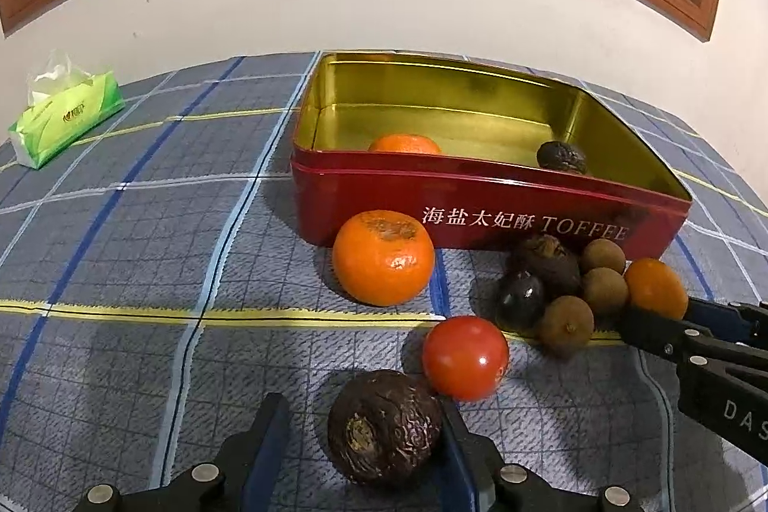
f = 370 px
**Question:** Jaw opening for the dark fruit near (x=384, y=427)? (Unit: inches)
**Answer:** 1.3

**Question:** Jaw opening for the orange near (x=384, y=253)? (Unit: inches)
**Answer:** 1.6

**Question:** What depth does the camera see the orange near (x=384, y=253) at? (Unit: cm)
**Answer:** 13.6

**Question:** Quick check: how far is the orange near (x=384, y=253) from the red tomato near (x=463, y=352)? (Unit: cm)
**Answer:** 4.8

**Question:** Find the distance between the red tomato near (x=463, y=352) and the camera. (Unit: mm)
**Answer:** 115

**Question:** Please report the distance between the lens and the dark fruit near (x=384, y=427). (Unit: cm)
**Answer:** 9.9

